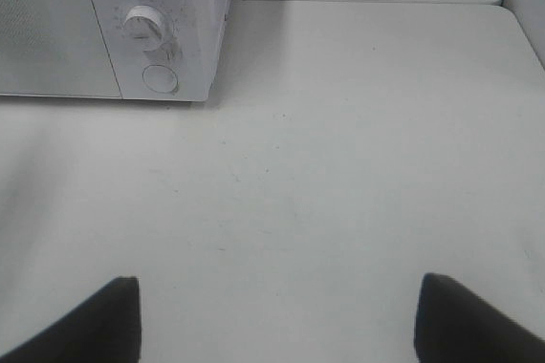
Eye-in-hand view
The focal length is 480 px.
**To push the dial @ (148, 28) off the nearer of the photo's left and right edges, which side of it do I poke, left or right?**
right

**If someone looks at this photo as it is, which side, left or right, should they search for the dial?**
left

